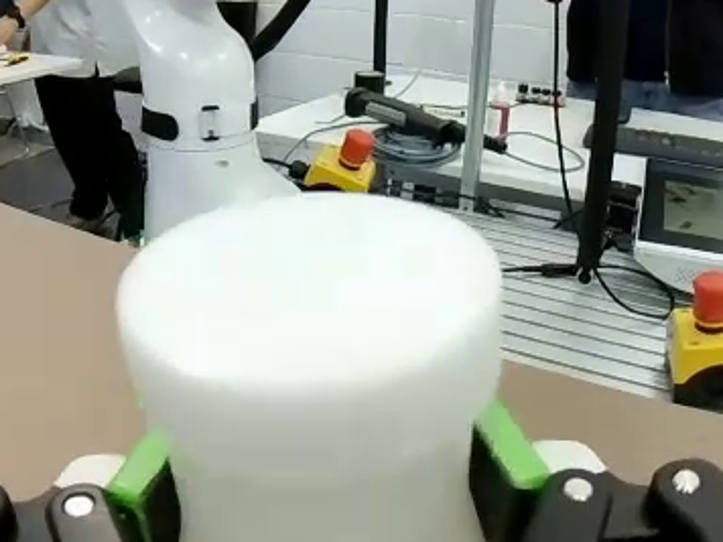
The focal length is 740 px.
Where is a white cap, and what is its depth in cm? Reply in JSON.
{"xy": [311, 331], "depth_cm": 10.3}
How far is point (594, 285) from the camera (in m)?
0.762
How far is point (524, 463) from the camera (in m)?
0.109
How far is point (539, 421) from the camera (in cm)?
32.9
